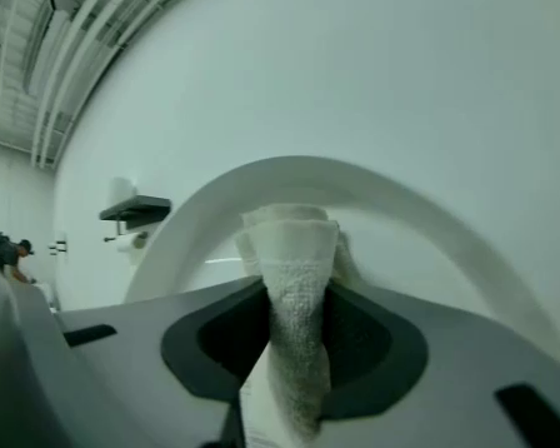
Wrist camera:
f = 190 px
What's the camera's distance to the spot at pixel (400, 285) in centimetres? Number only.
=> 12.2
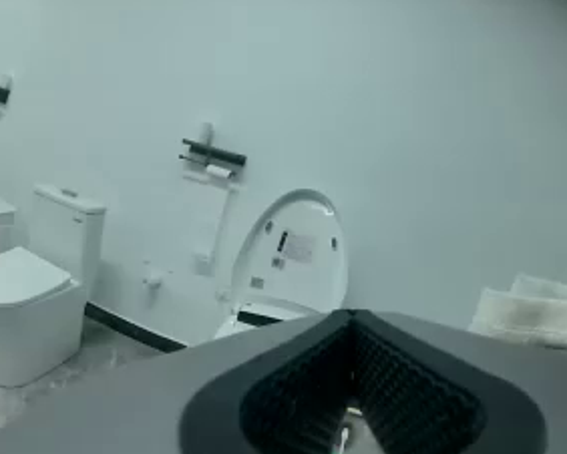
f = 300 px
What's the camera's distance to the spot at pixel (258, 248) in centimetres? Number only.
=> 119.6
